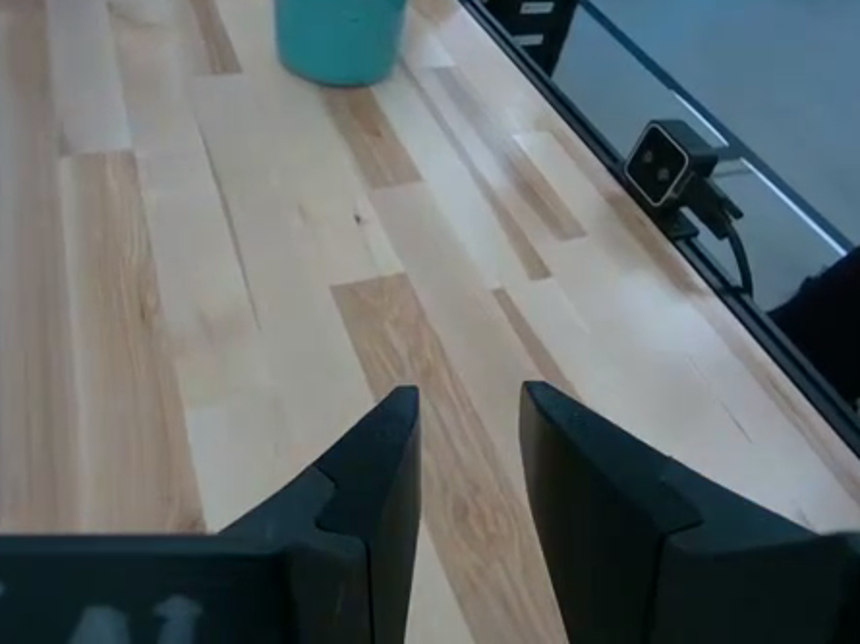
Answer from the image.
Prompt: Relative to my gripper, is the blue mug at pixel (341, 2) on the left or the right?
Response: left

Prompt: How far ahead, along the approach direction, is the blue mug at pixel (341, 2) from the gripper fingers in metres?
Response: 0.376

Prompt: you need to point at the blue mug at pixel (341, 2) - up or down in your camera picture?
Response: up

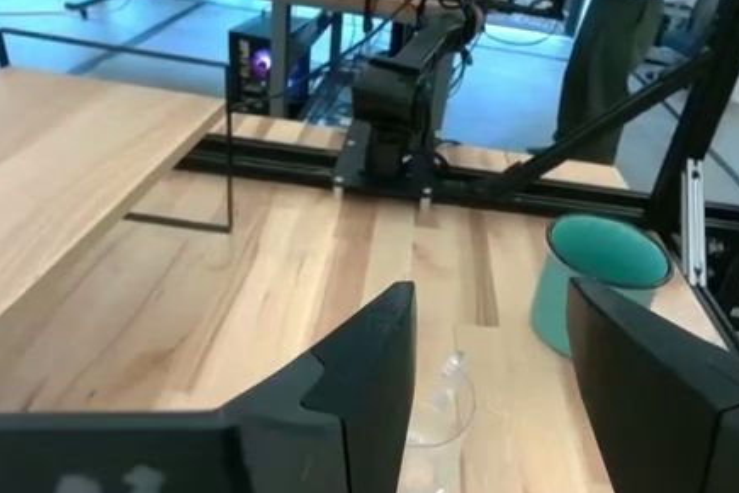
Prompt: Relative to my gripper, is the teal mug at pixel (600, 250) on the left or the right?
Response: right

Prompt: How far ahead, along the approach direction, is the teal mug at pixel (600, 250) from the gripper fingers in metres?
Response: 0.381

